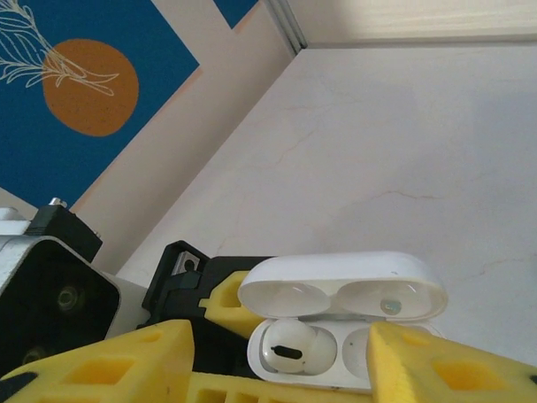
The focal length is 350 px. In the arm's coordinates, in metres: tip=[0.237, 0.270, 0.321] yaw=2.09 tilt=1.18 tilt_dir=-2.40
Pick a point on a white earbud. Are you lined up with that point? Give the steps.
White earbud: pixel (295, 347)
Spot straight below the gripper: (291, 344)
Offset right in the image ~ 0.001 m
Offset up in the image ~ 0.000 m
Image right, in the arm's axes = (cos(yaw), sin(yaw)) = (cos(2.09), sin(2.09)) = (-0.496, 0.868)
Image up, in the arm's axes = (-sin(yaw), cos(yaw)) = (-0.868, -0.496)
Move = offset right * image right + offset up * image up = 0.001 * (-0.496, 0.868) + 0.000 * (-0.868, -0.496) = (0.000, 0.001) m
New position = tip + move = (0.237, 0.270) + (0.000, 0.001) = (0.237, 0.271) m
Length of the move = sqrt(0.000**2 + 0.001**2) = 0.001 m
Lined up (within 0.02 m)? 0.001 < 0.02, so yes
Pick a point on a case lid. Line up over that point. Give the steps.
Case lid: pixel (392, 285)
Spot straight below the gripper: (291, 344)
Offset right in the image ~ 0.031 m
Offset up in the image ~ 0.010 m
Image right, in the arm's axes = (cos(yaw), sin(yaw)) = (cos(2.09), sin(2.09)) = (-0.496, 0.868)
Image up, in the arm's axes = (-sin(yaw), cos(yaw)) = (-0.868, -0.496)
Move = offset right * image right + offset up * image up = 0.031 * (-0.496, 0.868) + 0.010 * (-0.868, -0.496) = (-0.024, 0.022) m
New position = tip + move = (0.237, 0.270) + (-0.024, 0.022) = (0.213, 0.292) m
Length of the move = sqrt((-0.024)**2 + 0.022**2) = 0.033 m
Already lined up (within 0.02 m)? 0.033 >= 0.02, so no
